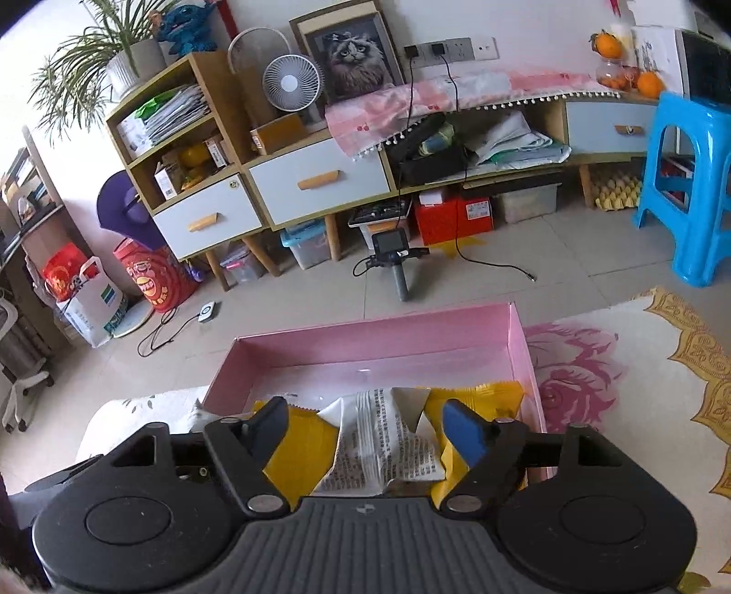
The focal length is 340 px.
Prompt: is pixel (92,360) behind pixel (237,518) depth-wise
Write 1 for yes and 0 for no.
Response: 1

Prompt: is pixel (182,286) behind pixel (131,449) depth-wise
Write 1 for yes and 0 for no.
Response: 1

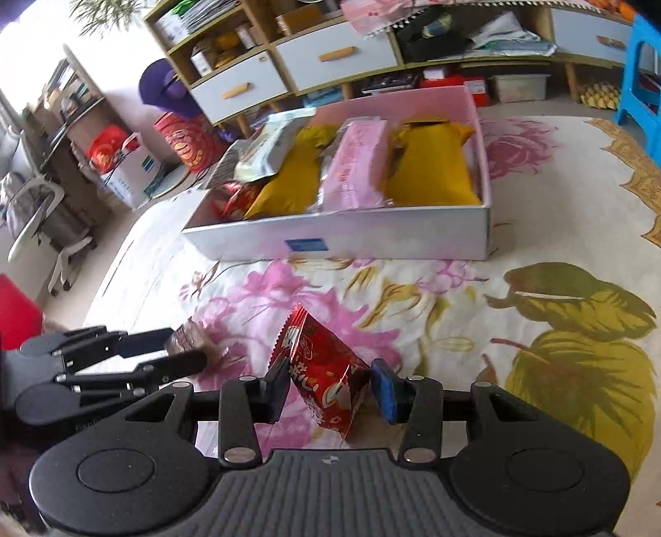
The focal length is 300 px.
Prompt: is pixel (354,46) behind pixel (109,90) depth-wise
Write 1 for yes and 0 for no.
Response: 0

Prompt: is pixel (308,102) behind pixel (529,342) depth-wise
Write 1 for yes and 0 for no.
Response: 1

